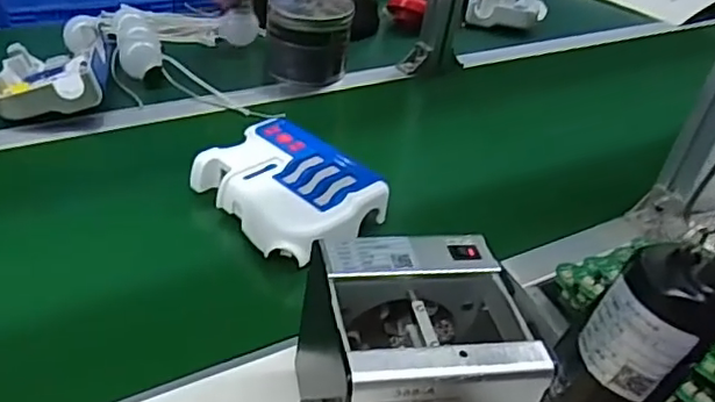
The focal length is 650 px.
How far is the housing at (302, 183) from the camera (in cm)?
68.9
